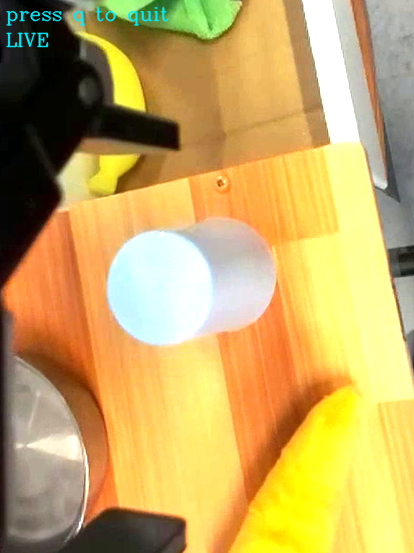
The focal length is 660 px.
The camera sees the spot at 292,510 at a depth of 0.245 m.
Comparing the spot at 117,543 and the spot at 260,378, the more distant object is the spot at 260,378.
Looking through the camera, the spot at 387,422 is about 0.266 m away.
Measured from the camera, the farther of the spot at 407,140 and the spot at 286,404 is the spot at 407,140.
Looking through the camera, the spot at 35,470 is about 0.311 m away.
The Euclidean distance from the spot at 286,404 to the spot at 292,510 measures 0.045 m.
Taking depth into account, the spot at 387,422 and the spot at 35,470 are 0.159 m apart.
